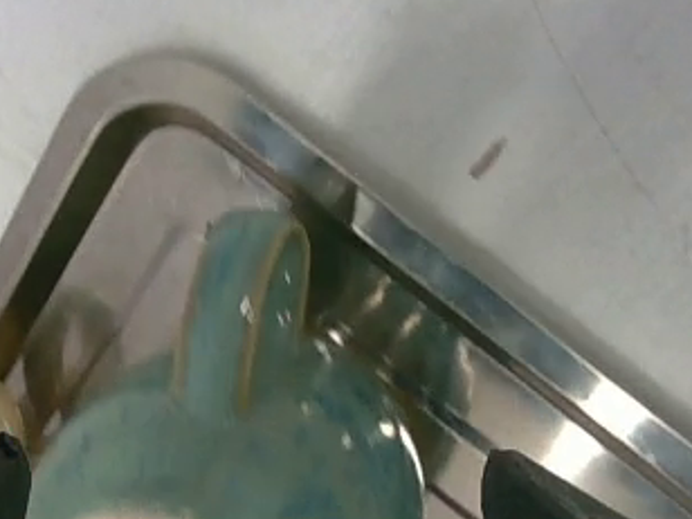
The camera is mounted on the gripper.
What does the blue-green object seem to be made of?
Glazed ceramic
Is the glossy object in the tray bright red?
No, the glossy object in the tray is blue-green.
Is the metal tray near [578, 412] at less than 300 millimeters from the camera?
yes
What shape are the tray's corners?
Rounded
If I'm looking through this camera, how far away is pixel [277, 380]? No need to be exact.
216 millimeters
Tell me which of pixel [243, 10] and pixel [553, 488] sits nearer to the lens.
pixel [553, 488]
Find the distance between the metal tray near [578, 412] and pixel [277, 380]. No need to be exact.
88 millimeters
